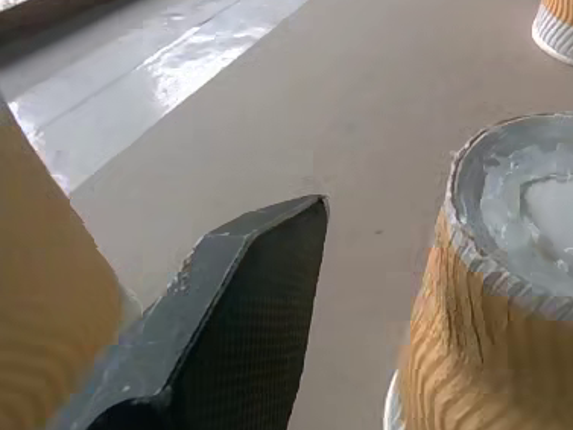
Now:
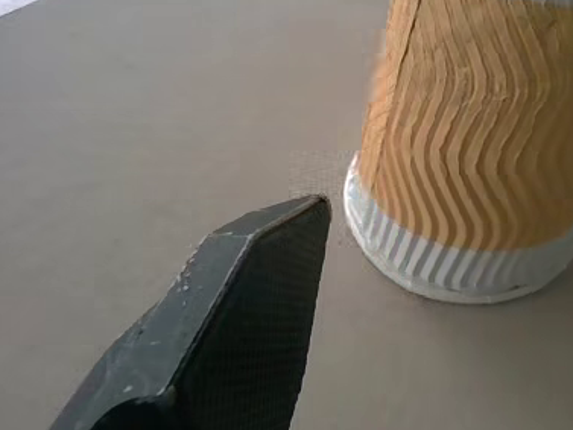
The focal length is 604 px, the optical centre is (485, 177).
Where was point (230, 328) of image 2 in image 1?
on the gripper
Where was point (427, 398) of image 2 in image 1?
out of view
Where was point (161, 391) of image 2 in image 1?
on the gripper
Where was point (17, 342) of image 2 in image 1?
out of view
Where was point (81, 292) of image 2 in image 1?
out of view
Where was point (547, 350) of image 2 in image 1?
out of view
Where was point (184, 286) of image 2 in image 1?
on the gripper
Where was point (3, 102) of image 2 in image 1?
out of view
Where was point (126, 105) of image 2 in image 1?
out of view
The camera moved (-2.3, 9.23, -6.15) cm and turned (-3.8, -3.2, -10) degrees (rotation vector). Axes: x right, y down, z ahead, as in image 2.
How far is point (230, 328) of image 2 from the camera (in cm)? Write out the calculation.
In image 1: it moves with the camera, so can't triangulate
Depth: about 6.5 cm
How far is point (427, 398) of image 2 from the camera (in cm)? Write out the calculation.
In image 1: out of view, so can't triangulate
Depth: about 13.4 cm
